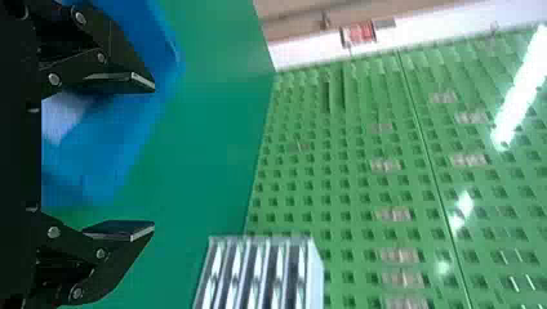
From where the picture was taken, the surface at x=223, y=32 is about 0.768 metres away.
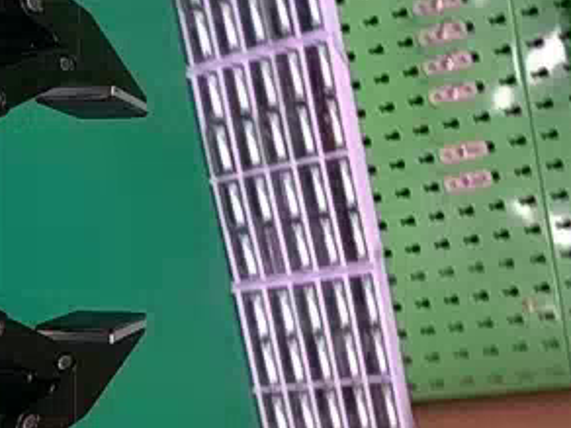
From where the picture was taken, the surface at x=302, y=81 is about 0.590 metres away.
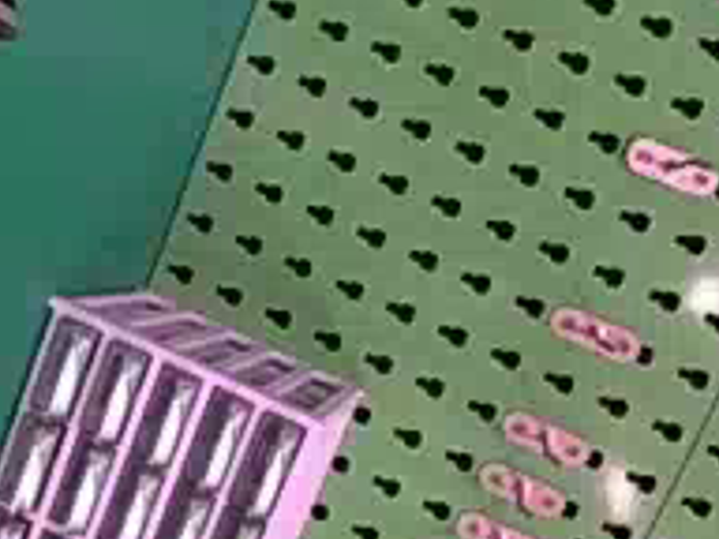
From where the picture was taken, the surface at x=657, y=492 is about 0.667 metres away.
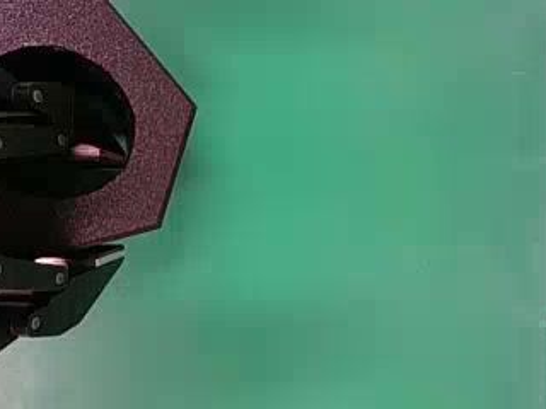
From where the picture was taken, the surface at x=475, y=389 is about 0.326 metres away.
